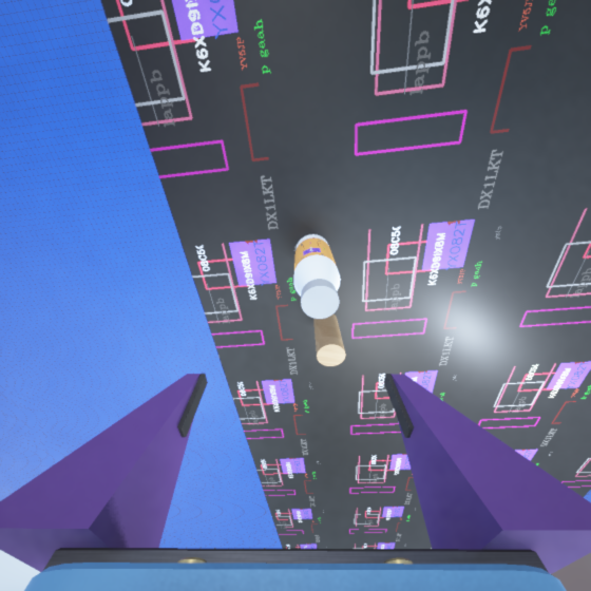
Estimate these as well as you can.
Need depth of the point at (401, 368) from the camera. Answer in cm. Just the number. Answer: 39.4
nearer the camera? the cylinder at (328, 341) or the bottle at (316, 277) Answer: bottle
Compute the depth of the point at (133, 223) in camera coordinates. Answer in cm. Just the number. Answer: 116.2
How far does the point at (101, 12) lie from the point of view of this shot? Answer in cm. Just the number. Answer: 82.3
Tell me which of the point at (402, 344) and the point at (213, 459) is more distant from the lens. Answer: point at (213, 459)
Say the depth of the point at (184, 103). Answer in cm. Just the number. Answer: 23.4
